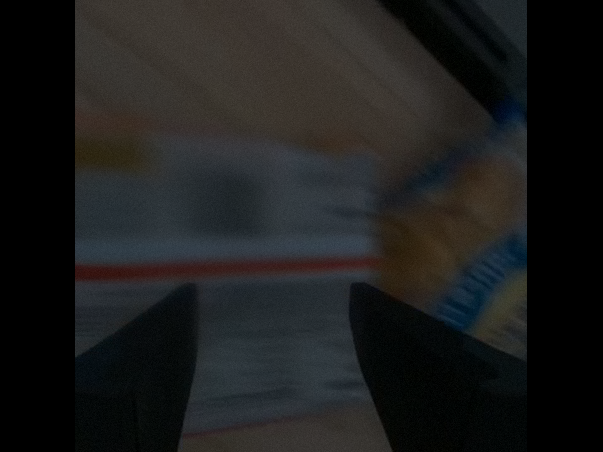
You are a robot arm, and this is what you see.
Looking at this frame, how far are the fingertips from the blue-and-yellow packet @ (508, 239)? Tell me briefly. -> Approximately 0.123 metres.
